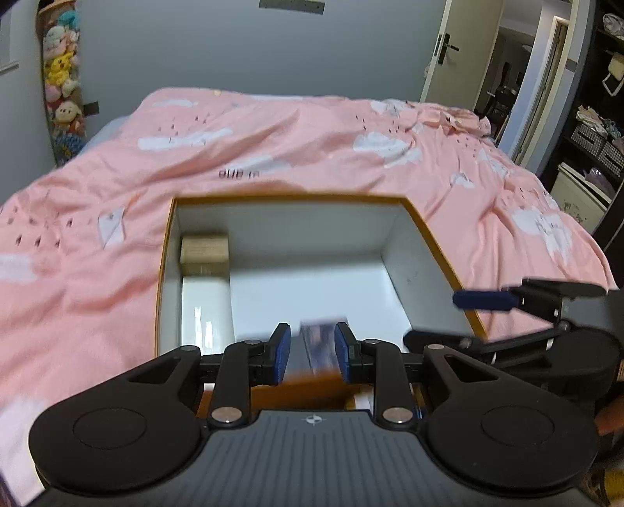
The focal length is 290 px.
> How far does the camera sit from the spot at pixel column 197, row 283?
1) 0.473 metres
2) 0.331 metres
2)
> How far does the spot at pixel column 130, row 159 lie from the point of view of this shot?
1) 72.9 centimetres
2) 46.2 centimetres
2)
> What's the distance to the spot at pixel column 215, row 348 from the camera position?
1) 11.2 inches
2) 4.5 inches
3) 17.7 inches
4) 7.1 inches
1)
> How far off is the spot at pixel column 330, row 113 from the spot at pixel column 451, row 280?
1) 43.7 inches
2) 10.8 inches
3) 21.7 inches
3)
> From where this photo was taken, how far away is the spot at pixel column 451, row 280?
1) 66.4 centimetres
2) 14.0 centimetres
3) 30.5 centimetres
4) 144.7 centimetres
3)
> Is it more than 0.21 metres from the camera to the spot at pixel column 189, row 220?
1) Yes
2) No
1)
